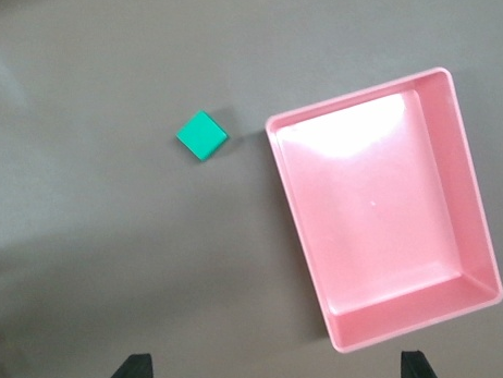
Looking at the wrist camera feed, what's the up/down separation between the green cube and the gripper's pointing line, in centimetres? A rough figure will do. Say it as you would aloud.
Eleven centimetres up.
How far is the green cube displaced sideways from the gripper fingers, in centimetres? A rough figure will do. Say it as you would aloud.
Twelve centimetres to the left.
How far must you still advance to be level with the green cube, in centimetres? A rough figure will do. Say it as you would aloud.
Forty-one centimetres.
